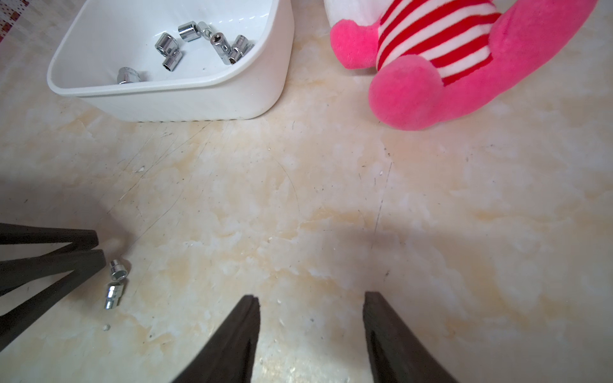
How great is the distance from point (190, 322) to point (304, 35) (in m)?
0.295

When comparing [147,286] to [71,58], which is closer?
[147,286]

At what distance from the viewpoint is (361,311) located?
15.2 cm

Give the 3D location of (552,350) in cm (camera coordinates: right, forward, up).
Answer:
(14.4, 12.6, -8.9)

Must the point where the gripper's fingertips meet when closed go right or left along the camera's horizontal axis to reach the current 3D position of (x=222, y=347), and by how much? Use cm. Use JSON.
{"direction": "left", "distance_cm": 2.6}

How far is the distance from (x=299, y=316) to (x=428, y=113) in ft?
0.524

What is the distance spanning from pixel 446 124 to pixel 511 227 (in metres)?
0.086

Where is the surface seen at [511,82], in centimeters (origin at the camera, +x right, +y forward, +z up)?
(13.2, 13.8, 6.4)

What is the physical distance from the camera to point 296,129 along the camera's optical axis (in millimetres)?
213

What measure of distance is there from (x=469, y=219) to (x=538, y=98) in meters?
0.113

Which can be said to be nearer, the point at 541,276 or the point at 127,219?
the point at 541,276

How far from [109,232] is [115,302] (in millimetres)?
69

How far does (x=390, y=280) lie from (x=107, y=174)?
0.317 metres

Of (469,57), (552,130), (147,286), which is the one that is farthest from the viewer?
(147,286)

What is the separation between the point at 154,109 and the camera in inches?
8.59

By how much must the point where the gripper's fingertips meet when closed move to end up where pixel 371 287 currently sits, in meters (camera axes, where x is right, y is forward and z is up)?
(0.046, 0.061, -0.016)

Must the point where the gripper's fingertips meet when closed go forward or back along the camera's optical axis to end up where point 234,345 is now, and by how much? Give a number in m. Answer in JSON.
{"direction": "back", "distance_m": 0.028}

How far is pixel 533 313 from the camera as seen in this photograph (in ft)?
0.436

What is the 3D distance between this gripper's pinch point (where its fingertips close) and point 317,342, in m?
0.077

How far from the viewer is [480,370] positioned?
130 mm

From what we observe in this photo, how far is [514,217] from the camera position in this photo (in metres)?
0.151

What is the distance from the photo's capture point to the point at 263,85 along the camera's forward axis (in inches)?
7.51

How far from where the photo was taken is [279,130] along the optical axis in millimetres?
217

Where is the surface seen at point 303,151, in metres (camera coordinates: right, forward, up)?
(-0.004, 0.203, 0.033)

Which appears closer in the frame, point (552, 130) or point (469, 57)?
point (469, 57)

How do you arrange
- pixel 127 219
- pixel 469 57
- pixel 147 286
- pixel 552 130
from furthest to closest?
pixel 127 219 → pixel 147 286 → pixel 552 130 → pixel 469 57

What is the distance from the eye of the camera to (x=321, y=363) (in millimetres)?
148
